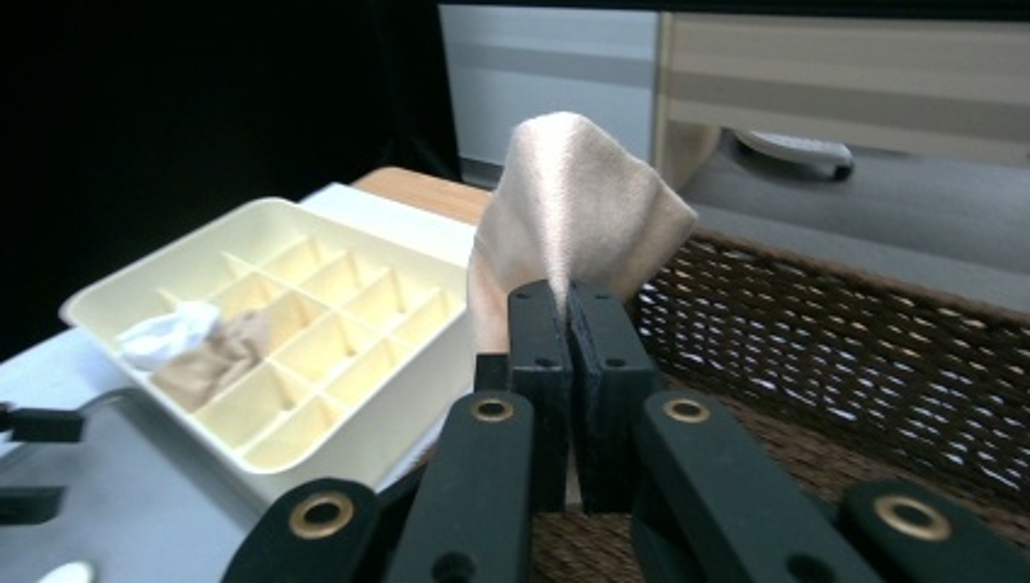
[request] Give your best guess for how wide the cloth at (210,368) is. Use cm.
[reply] Around 3.4 cm, I'd say.
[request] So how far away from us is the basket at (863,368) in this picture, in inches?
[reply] 12.0 in or so.
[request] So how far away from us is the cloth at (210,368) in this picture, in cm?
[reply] I'd say 35.8 cm.
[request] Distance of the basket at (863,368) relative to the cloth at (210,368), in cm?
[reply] It comes to 41.4 cm.
